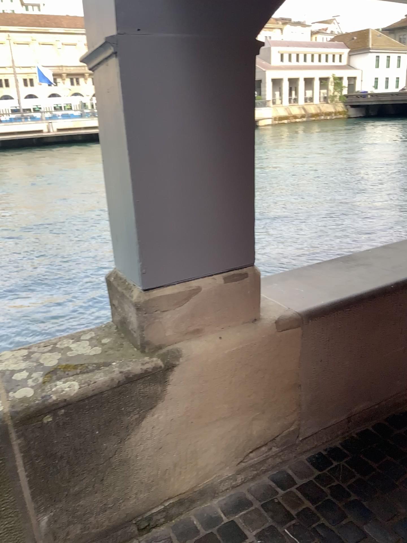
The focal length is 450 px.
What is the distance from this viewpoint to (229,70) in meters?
1.44

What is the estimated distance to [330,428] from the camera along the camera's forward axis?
207 centimetres

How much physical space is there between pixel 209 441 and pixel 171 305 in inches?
22.8

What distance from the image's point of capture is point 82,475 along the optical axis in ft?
4.87

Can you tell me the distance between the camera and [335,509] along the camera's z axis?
1.72 metres

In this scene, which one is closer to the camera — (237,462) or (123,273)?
(123,273)

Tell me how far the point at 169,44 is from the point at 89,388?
108cm

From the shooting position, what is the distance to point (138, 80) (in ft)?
4.33

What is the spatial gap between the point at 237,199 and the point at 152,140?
38 cm

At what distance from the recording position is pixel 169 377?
1.57 metres

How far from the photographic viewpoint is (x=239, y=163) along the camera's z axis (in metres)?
1.55

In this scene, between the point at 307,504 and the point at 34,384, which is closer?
the point at 34,384

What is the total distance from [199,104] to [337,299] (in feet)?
3.25

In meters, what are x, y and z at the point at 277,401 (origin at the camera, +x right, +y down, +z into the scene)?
(0.31, 0.56, 1.85)

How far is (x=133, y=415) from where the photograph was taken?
153 cm

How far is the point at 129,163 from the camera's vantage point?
137cm

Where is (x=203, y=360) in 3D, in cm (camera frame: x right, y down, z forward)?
(0, 34, 163)

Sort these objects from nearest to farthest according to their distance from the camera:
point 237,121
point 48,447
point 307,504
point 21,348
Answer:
point 48,447 → point 237,121 → point 21,348 → point 307,504

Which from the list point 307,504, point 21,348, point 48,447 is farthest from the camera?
point 307,504

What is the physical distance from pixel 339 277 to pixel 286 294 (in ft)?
1.09

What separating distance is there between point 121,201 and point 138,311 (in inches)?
14.9

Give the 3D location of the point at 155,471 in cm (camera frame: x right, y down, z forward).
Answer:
(-17, 75, 164)

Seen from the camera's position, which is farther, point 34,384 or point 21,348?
point 21,348
